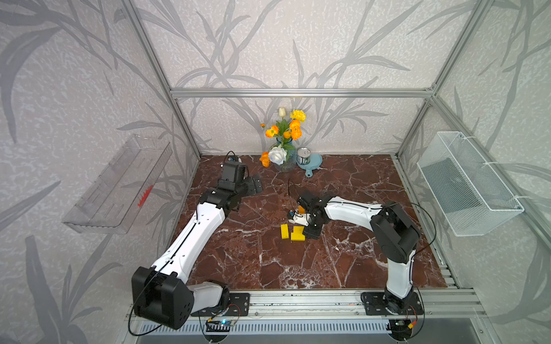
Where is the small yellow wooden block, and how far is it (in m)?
(284, 227), 0.933 m
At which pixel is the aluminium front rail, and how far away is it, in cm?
(460, 304), 76.4 cm
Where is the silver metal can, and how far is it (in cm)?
(303, 152), 116.3 cm
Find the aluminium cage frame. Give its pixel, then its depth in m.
(178, 93), 0.951 m
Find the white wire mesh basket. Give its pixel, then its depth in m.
(485, 207), 0.596 m
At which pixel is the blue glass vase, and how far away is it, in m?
(283, 143), 1.009 m
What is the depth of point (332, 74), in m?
0.924
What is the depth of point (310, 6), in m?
0.740
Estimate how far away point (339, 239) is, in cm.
90.8
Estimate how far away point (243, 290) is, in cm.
79.4
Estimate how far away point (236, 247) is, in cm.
88.8
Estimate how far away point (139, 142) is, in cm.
78.9
